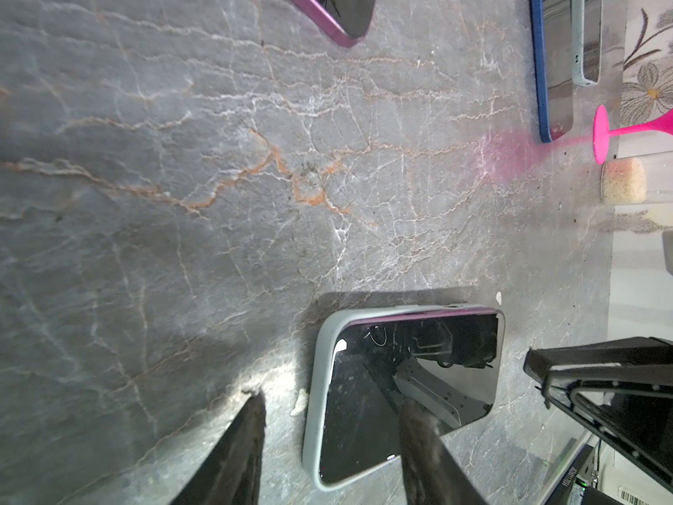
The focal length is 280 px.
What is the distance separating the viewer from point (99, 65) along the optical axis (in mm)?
79

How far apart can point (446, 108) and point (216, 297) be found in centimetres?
17.0

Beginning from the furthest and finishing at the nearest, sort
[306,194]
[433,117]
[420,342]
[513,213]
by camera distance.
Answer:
1. [513,213]
2. [433,117]
3. [420,342]
4. [306,194]

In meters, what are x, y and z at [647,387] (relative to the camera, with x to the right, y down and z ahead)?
(0.169, 0.069, 0.156)

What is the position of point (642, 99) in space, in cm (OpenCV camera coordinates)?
(56.2, -26.4, 52.1)

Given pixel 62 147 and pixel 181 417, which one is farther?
pixel 181 417

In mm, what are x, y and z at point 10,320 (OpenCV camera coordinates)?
(-84, 16, 72)

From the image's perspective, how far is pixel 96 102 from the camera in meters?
0.079

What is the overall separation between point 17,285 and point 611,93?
0.658m

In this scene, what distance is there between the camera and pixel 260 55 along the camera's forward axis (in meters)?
0.106

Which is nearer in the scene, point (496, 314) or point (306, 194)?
point (306, 194)

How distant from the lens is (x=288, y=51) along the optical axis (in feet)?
0.371

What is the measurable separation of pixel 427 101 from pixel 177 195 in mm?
146

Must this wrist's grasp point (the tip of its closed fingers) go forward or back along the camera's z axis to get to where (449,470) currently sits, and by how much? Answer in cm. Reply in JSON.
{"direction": "back", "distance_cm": 2.9}

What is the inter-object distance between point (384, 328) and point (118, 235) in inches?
4.24

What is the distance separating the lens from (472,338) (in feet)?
0.555

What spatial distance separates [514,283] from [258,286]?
9.32 inches

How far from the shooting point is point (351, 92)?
133 millimetres

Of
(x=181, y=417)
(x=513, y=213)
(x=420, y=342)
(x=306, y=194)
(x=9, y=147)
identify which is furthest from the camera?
(x=513, y=213)

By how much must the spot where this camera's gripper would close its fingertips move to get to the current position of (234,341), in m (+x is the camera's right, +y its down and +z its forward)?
(-0.037, -0.018, 0.012)

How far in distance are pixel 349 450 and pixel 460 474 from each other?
2.98 inches

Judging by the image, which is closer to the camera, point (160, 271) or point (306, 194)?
point (160, 271)

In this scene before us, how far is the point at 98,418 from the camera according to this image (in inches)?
3.29

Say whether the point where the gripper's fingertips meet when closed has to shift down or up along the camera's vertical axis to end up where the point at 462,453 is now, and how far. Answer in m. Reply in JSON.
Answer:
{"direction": "down", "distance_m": 0.092}

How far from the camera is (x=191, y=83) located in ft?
0.305

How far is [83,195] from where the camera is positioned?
0.079 metres

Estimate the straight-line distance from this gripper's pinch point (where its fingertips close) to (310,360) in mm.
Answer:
35
